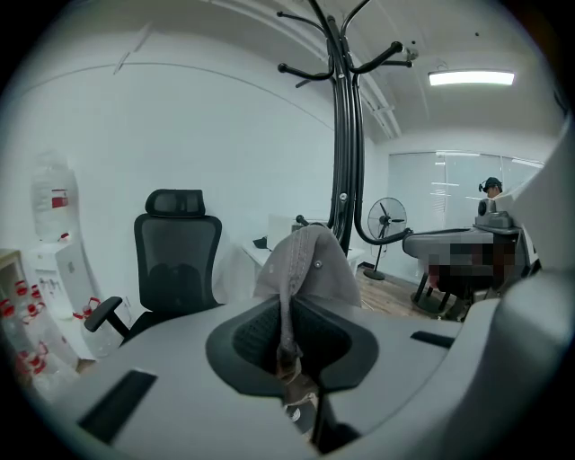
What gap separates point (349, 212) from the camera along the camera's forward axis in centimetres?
21.5

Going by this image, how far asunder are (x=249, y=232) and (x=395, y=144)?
3.190 m

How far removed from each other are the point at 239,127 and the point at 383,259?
3.051m

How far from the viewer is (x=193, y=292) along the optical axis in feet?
2.234

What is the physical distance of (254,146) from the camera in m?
1.012

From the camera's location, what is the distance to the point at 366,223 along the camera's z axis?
92.84 inches

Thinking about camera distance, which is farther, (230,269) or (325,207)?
(325,207)

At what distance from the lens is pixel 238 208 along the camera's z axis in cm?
103.0

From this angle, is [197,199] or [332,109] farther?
[332,109]

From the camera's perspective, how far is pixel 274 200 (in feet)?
3.964

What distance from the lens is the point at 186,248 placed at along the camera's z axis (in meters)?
0.673

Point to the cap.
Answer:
(305, 266)

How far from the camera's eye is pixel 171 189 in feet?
2.372

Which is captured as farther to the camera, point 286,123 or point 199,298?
point 286,123

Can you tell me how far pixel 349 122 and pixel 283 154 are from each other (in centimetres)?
112.8

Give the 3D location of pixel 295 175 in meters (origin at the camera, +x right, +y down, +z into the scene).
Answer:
(0.079, -0.525, 1.298)

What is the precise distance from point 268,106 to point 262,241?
48.07 inches

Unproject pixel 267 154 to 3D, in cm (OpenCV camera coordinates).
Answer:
(-17.3, -64.6, 108.8)
